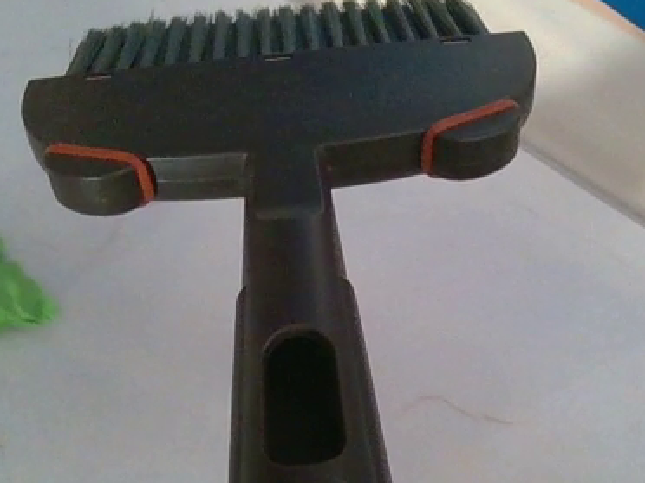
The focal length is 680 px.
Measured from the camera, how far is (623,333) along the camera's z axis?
552 mm

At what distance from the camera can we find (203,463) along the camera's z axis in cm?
34.7

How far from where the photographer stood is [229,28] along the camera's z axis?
0.721 ft

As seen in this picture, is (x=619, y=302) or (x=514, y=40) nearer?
(x=514, y=40)

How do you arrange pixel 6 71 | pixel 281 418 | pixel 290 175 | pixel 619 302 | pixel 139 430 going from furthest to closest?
1. pixel 619 302
2. pixel 6 71
3. pixel 139 430
4. pixel 290 175
5. pixel 281 418

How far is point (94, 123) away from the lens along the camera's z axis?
0.177 metres

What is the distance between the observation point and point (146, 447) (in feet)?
1.110

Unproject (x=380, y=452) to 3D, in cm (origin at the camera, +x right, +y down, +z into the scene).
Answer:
(0.8, 3.1, 9.6)

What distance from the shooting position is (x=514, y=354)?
486 mm

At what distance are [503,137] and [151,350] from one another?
25.5 centimetres

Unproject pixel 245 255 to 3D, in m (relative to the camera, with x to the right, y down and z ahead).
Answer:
(-0.015, 0.003, 0.134)

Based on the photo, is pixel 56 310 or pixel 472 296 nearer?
pixel 56 310

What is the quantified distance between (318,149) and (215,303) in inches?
9.94

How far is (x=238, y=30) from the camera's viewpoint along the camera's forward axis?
8.43 inches

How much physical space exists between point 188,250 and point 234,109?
0.247 m

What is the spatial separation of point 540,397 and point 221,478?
0.244 meters

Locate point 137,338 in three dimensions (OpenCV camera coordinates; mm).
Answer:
(-101, 53, 369)

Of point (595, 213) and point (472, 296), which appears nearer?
point (472, 296)

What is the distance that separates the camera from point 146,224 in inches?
16.22

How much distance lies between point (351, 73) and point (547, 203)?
0.457m

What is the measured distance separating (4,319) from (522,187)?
43.3 cm

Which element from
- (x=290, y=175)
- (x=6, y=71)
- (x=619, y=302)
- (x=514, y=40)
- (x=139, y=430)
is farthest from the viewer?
(x=619, y=302)

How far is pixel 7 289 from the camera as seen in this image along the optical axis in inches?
13.24
